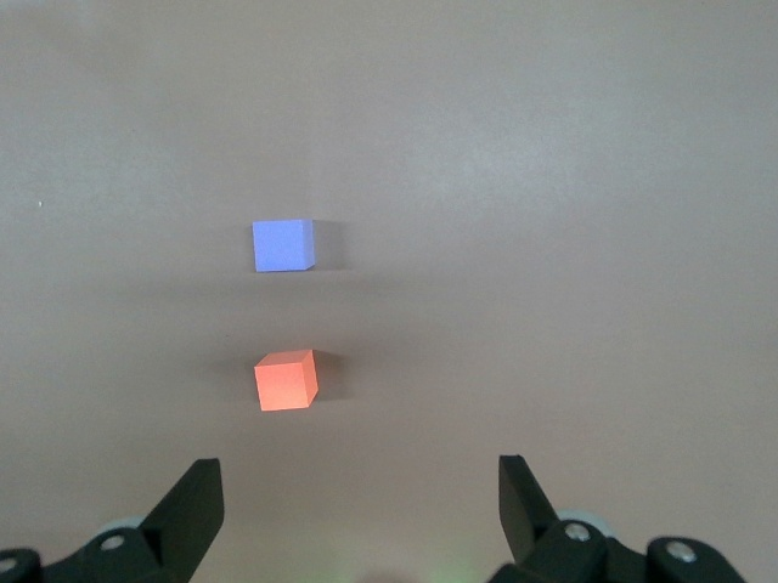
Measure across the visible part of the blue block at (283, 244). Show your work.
Real span ~ 5.9 cm
Edge pixels: (282, 220), (285, 270)
Span in the image = sqrt((285 - 282)**2 + (270 - 220)**2) = 50 px
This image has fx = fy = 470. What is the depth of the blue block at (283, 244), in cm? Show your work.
Distance from the camera = focal length * real span / span in the image = 470 * 5.9 / 50 = 55.5 cm
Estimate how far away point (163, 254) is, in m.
0.639
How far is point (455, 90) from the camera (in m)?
0.578
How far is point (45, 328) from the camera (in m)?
0.668
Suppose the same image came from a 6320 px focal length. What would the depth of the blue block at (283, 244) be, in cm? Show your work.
Distance from the camera = focal length * real span / span in the image = 6320 * 5.9 / 50 = 745.8 cm
